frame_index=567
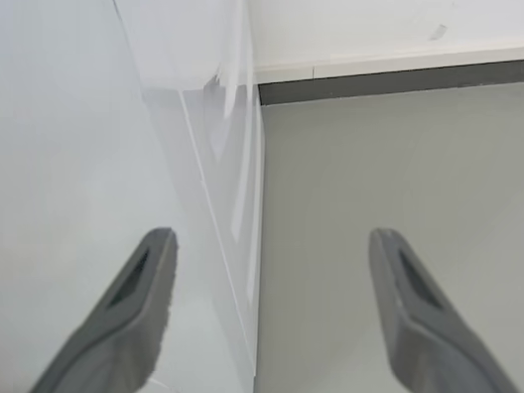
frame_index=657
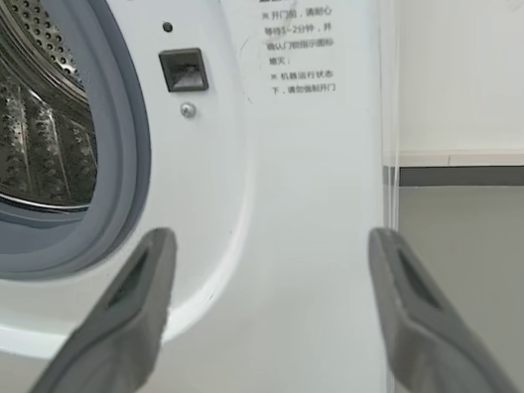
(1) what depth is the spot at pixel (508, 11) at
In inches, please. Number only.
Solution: 28.3
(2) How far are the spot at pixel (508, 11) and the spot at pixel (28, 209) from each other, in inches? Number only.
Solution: 27.6
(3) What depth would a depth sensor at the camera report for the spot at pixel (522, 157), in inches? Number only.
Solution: 32.8
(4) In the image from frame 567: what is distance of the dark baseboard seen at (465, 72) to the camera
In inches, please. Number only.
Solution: 33.3
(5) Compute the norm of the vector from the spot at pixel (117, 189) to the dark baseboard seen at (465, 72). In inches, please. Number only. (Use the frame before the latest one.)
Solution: 30.0
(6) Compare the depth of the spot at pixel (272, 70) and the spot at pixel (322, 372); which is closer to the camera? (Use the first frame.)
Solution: spot at pixel (322, 372)
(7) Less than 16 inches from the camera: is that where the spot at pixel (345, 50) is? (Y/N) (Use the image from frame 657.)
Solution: Y.
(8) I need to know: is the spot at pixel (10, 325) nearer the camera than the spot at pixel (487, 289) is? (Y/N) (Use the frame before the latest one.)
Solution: Y.
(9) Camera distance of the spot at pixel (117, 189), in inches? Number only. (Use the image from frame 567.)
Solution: 9.9
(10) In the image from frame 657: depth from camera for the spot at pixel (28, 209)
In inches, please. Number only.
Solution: 18.6
